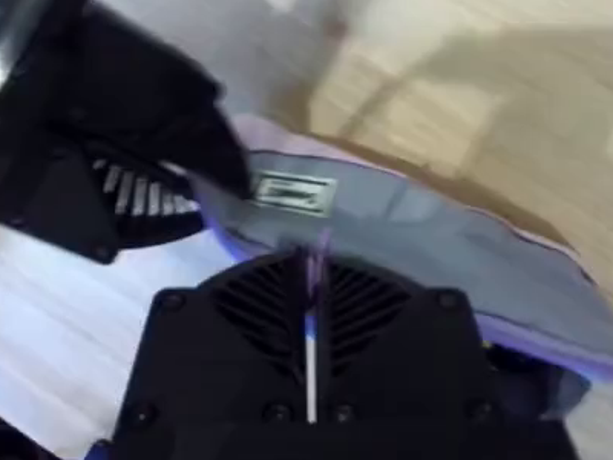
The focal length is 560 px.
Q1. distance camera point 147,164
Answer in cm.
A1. 22.1 centimeters.

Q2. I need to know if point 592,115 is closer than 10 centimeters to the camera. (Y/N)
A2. N.

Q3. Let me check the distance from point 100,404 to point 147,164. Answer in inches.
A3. 9.8 inches.

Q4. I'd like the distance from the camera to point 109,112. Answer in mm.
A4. 199 millimeters.

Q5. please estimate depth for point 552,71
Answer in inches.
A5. 10.7 inches.

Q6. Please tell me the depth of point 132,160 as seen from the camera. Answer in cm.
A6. 21.5 centimeters.

